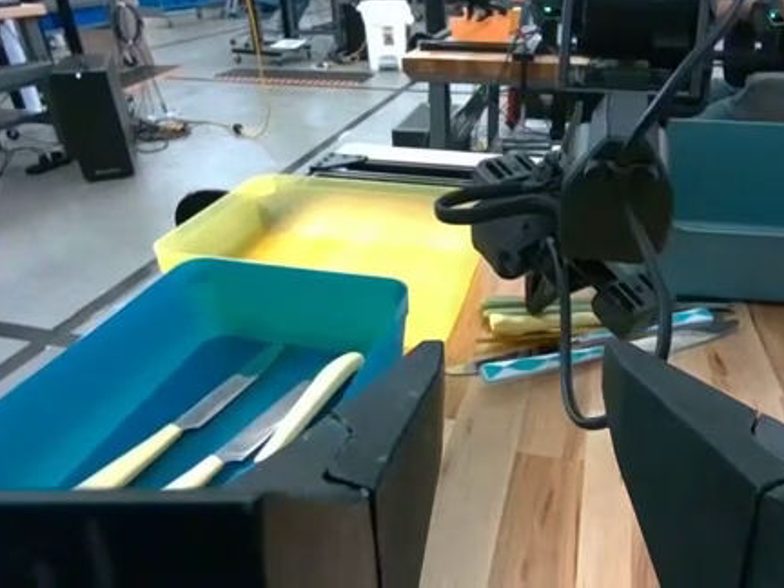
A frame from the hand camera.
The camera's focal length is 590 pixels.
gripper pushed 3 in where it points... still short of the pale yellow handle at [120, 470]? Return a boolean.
True
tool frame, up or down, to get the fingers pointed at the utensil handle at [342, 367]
In the tool frame, pointing straight at the utensil handle at [342, 367] requires the gripper to move down.
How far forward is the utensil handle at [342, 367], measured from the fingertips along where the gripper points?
27.3 cm.
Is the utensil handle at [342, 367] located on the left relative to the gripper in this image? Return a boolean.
True
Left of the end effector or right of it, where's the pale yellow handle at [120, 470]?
Pretty sure it's left.
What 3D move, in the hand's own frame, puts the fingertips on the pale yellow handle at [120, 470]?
Move the gripper 21.7 cm to the left, 17.1 cm down and 17.9 cm forward.
